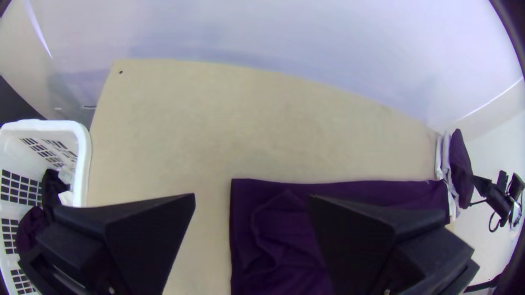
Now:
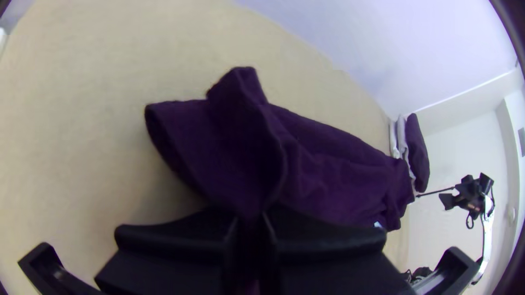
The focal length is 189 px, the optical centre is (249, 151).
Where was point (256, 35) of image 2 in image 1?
[304, 106]
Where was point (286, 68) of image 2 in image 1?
[331, 132]
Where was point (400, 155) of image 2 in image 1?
[443, 176]
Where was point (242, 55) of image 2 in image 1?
[294, 133]
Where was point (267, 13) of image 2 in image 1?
[313, 58]
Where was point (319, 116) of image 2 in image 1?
[358, 167]
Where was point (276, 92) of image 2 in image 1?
[322, 159]
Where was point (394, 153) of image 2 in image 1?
[438, 174]
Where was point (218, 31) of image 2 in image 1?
[274, 114]
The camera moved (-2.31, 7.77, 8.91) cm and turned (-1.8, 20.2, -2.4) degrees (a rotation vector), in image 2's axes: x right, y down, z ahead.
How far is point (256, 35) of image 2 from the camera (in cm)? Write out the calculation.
In image 1: (304, 106)
Lens distortion: too large to triangulate
Depth by eye ≈ 23.1 cm
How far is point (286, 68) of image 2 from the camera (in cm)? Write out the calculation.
In image 1: (331, 132)
Lens distortion: too large to triangulate
Depth by eye ≈ 24.6 cm
